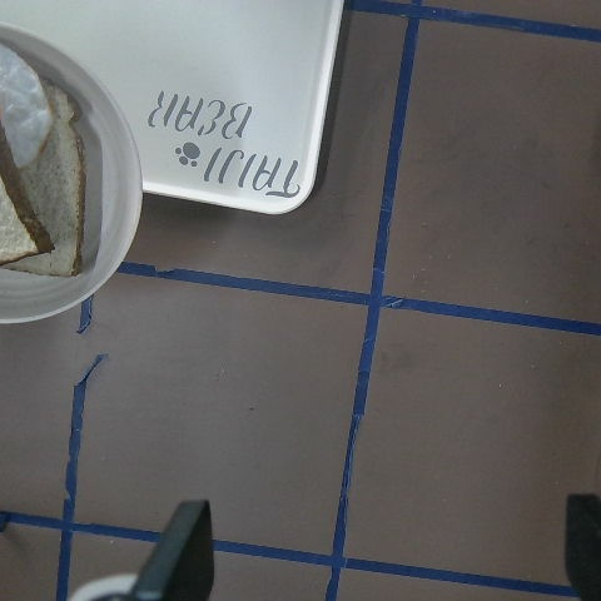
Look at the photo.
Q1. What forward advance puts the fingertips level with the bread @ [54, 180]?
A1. 20.5 cm

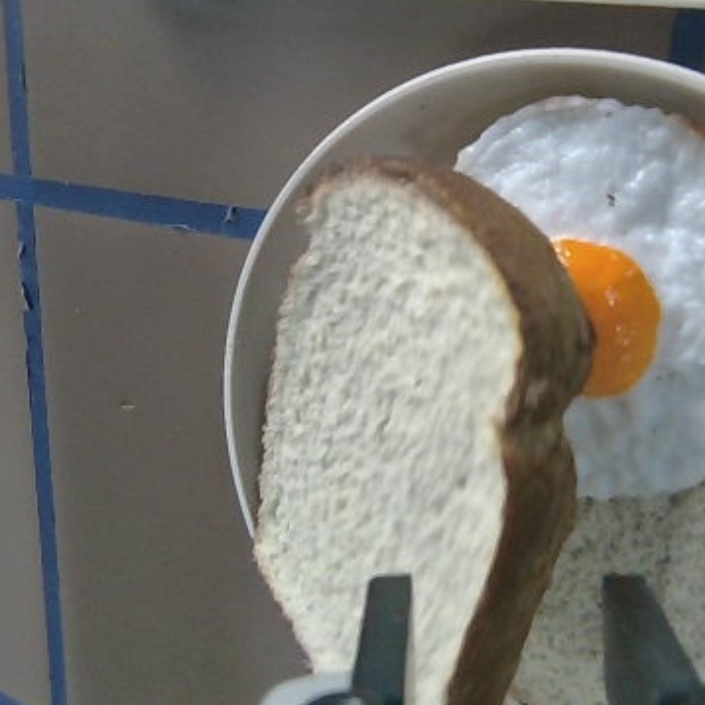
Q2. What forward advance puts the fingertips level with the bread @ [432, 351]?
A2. 2.0 cm

